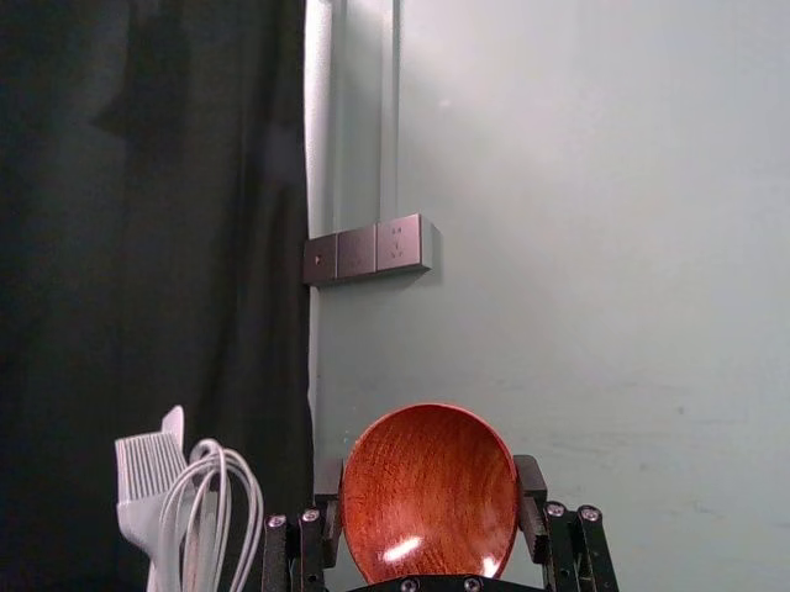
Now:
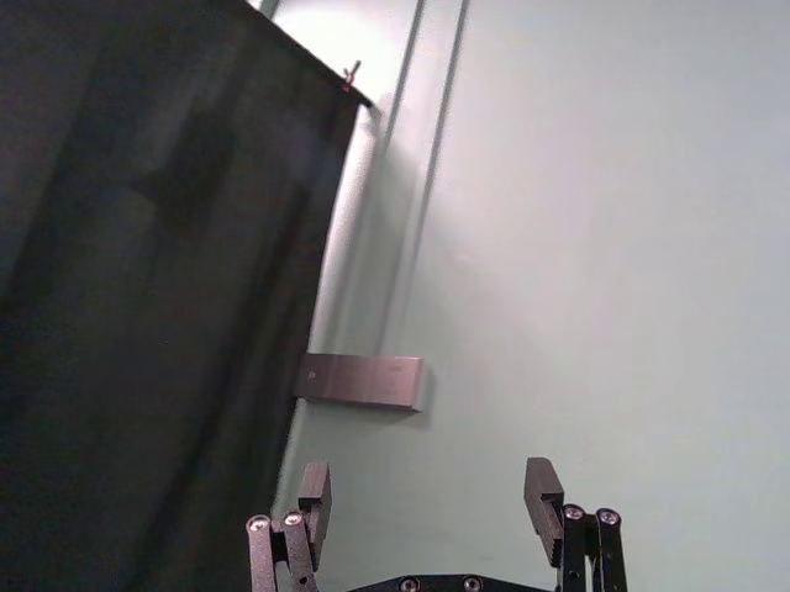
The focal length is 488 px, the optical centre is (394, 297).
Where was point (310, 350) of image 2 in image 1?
[311, 237]
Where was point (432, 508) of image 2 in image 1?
[459, 356]
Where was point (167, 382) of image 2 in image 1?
[173, 289]
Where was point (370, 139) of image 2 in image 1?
[327, 6]
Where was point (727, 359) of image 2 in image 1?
[743, 130]
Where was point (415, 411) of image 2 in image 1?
[425, 268]
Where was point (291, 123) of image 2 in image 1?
[236, 0]
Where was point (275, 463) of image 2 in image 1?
[300, 350]
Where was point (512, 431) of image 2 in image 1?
[526, 262]
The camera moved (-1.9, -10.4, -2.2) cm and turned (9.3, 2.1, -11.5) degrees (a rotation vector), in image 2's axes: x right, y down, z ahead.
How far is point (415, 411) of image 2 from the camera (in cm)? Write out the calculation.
Same point in image 1: (425, 268)
Lens distortion: small
Without the rotation = (425, 268) rotated by (-9.3, -2.1, 11.5) degrees = (404, 352)
Parallax in y = 352 − 411 = -59 px
Pixels from centre = 352 − 297 = 55 px
Depth = (focal length × move down − pixels from centre × move ahead) / parallax = (488 × (-10.4) − 55 × (-2.2)) / (-59) = (-5075.2 − (-121)) / (-59) = -4954.2 / (-59) = 84.0 cm
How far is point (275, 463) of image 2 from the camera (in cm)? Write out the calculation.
Same point in image 1: (300, 350)
Lens distortion: small
Without the rotation = (300, 350) rotated by (-9.3, -2.1, 11.5) degrees = (261, 410)
Parallax in y = 410 − 463 = -53 px
Pixels from centre = 410 − 297 = 113 px
Depth = (focal length × move down − pixels from centre × move ahead) / parallax = (488 × (-10.4) − 113 × (-2.2)) / (-53) = (-5075.2 − (-248.6)) / (-53) = -4826.6 / (-53) = 91.1 cm
